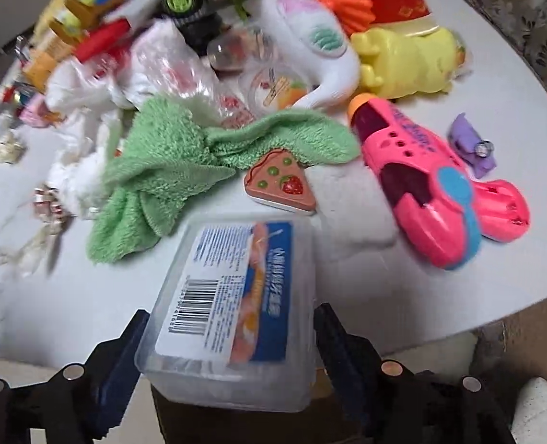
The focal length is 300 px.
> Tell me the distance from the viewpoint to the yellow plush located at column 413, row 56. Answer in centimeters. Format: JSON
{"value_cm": 16.9}
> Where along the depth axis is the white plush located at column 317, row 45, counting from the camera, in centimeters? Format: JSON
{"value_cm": 16.0}
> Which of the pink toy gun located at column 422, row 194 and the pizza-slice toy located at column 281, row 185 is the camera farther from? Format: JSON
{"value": "pizza-slice toy"}
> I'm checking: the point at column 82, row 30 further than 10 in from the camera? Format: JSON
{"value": false}
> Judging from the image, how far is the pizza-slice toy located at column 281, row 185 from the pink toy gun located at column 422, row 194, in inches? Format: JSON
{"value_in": 2.9}
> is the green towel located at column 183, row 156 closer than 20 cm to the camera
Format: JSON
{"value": true}
